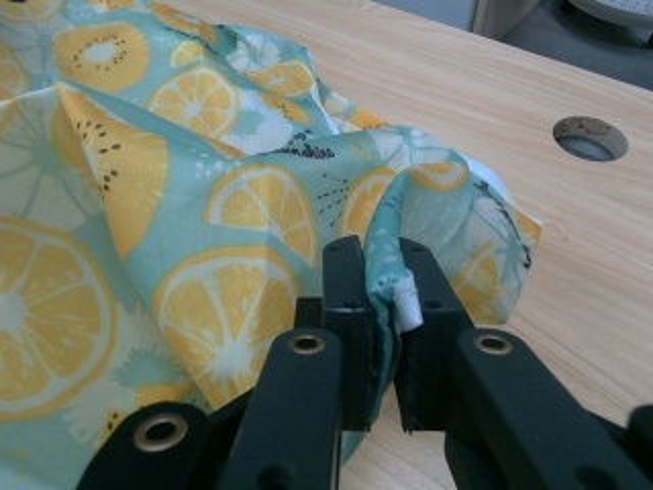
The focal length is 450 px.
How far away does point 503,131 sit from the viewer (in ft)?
1.027

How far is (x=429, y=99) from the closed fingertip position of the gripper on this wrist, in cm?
26.6

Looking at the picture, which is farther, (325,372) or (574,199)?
(574,199)

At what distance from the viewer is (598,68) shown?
4.535 ft

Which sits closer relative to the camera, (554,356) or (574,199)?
(554,356)

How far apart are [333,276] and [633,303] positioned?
20.9 cm

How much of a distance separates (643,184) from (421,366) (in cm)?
27.8

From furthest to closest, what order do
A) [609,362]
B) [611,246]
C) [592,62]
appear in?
[592,62], [611,246], [609,362]

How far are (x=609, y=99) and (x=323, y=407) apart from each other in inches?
14.79

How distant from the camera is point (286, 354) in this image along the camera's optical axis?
0.067 m

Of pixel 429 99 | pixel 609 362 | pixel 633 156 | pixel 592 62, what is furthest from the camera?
pixel 592 62

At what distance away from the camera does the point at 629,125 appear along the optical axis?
12.33 inches

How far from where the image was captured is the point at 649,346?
0.211m

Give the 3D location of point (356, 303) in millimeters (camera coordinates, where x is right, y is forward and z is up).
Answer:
(5, 80, -10)

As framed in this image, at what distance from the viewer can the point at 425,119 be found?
1.066 feet

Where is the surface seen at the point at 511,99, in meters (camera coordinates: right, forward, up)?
(0.142, 0.338, 0.112)

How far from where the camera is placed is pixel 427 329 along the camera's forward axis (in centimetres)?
7.6

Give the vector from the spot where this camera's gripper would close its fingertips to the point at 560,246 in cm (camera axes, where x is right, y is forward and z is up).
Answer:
(12.2, 13.7, 0.6)

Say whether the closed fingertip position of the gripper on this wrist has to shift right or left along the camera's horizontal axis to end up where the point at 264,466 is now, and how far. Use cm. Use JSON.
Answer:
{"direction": "left", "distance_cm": 1.7}

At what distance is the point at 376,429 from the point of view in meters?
0.193

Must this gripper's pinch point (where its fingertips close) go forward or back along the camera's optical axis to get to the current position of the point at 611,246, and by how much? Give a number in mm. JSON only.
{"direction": "forward", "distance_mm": 135}

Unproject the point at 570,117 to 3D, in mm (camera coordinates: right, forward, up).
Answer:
(179, 321, 94)

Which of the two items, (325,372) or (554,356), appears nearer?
(325,372)

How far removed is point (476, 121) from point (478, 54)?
0.096 meters

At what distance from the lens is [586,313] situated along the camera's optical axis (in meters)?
0.223

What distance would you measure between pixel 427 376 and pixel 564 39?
1780 millimetres

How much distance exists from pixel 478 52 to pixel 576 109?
0.101 metres
